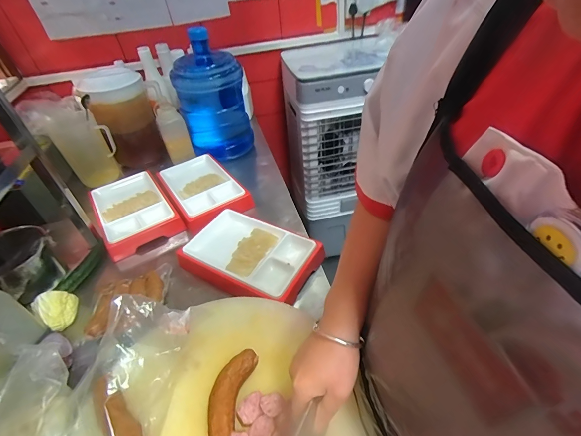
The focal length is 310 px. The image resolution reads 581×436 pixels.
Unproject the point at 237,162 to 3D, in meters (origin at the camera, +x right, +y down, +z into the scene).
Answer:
(-0.185, -0.191, 1.071)

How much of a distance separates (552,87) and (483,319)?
0.131m

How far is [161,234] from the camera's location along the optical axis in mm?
780

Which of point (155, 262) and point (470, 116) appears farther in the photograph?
point (155, 262)

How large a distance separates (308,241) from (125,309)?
0.385 meters

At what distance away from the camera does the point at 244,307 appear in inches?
22.48

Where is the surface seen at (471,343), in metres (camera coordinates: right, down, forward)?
(0.114, 0.079, 0.195)

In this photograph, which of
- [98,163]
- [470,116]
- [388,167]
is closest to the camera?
[470,116]

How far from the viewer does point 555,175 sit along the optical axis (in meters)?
0.149

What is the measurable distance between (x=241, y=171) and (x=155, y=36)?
50.0cm

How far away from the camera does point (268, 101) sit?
133.6cm

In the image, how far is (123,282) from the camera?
659 millimetres

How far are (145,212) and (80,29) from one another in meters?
0.508

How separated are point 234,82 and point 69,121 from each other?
458mm

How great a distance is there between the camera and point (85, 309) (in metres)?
0.642

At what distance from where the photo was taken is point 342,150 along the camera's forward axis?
4.030ft

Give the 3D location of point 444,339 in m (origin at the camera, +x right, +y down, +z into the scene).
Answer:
(0.109, 0.086, 0.219)

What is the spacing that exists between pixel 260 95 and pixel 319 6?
0.379 m

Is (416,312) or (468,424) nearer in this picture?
(468,424)

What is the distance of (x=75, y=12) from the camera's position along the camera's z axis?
0.759 metres

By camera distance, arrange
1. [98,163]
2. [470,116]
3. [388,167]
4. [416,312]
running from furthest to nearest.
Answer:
[98,163] → [388,167] → [416,312] → [470,116]

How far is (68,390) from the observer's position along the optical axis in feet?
1.535

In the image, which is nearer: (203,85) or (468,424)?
(468,424)
